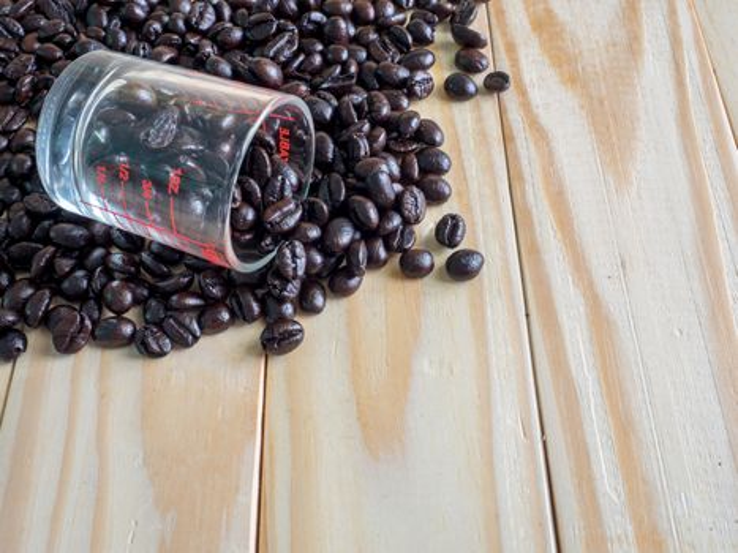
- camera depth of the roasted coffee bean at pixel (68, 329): 0.27 metres.
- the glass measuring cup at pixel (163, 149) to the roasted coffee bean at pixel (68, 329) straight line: 0.05 metres.
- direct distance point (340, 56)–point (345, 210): 0.05 metres.
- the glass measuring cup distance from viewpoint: 0.27 metres.
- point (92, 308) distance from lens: 0.28 metres.
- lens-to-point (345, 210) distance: 0.29 metres.
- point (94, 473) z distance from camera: 0.26 metres.
